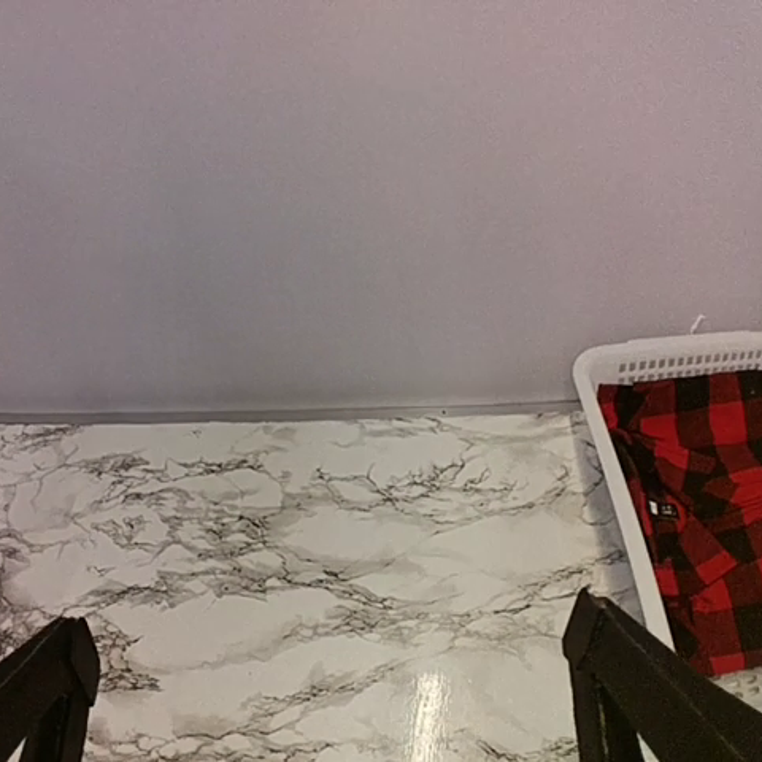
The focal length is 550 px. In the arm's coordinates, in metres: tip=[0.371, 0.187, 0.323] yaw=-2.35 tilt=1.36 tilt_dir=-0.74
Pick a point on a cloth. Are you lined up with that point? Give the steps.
Cloth: at (738, 543)
Where the gripper would land, going straight down: below the picture
Error right in the picture ≈ 0.294 m
Error up in the picture ≈ 0.137 m
Picture right, in the arm's axes = (cos(yaw), sin(yaw)) = (cos(-2.35), sin(-2.35)) = (-0.703, -0.711)
Picture up, in the arm's axes = (-sin(yaw), cos(yaw)) = (0.711, -0.703)
Move = error right × picture right + error up × picture up = 0.294 × (-0.703, -0.711) + 0.137 × (0.711, -0.703) = (-0.109, -0.305) m
Goal = tip + move = (0.371, 0.187) + (-0.109, -0.305) = (0.262, -0.118) m
Length of the move = √((-0.109)² + (-0.305)²) = 0.324 m
Lined up (within 0.02 m)? 0.324 ≥ 0.02, so no
